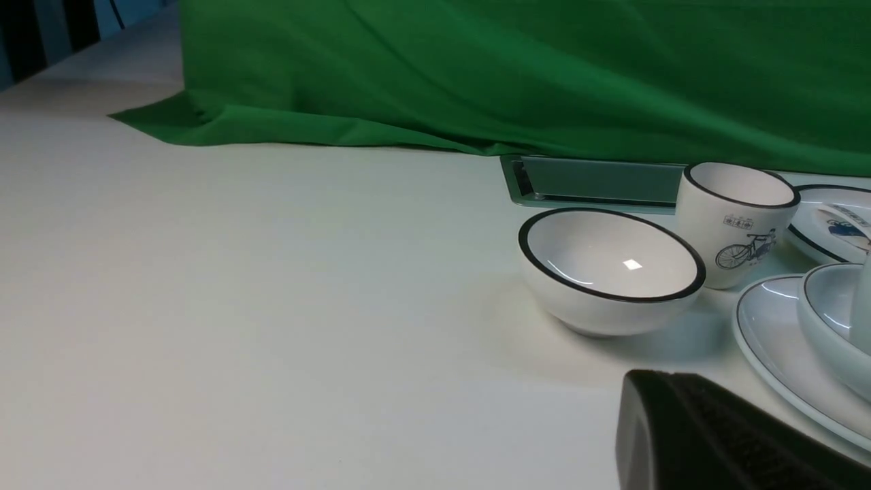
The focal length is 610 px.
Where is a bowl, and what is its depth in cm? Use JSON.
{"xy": [612, 269], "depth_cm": 40.8}
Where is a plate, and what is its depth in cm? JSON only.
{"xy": [766, 329], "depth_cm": 39.1}
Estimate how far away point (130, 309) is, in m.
0.377
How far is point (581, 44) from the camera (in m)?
0.608
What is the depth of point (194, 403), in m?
0.316
